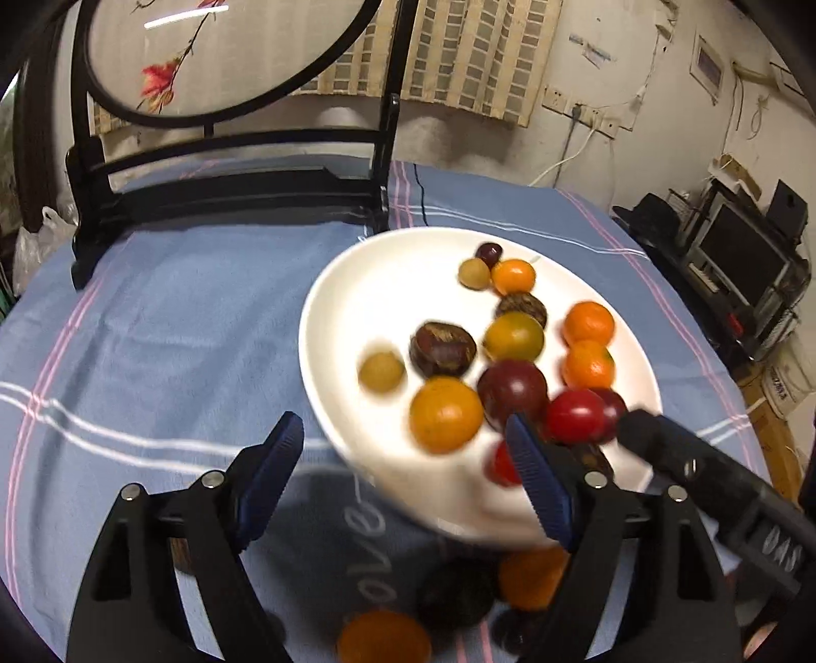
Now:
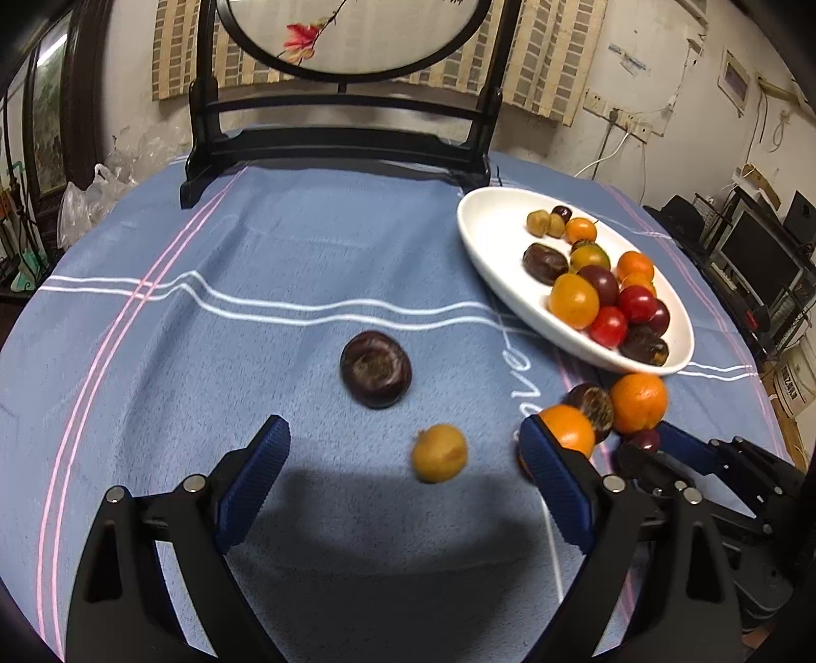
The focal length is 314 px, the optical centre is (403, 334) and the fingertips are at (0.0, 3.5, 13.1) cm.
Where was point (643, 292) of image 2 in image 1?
[583, 400]
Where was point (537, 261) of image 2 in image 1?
[422, 356]
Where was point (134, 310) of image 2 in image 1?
[28, 429]
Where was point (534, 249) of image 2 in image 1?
[422, 335]
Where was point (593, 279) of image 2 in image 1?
[503, 385]
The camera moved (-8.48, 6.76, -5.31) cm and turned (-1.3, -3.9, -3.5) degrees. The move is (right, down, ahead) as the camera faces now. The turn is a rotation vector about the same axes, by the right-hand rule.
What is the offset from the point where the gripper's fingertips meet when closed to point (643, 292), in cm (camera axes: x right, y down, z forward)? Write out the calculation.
Match in image 1: (583, 400)
Lens distortion: too large to triangulate
Depth: about 17.9 cm
Right of the camera: about 17.6 cm
Down from the camera: about -3.1 cm
Offset = (right, down, depth) - fingertips = (17.6, -3.1, 17.9) - (0.0, 3.5, 13.1) = (17.6, -6.6, 4.8) cm
Between the fingers? no
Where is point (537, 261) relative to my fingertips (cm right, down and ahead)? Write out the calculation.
Match in image 1: (422, 356)
Lens distortion: too large to triangulate
Depth: about 23.2 cm
Right of the camera: about 10.8 cm
Down from the camera: about -5.9 cm
Offset = (right, down, depth) - fingertips = (10.8, -5.9, 23.2) - (0.0, 3.5, 13.1) = (10.8, -9.4, 10.1) cm
Between the fingers? no
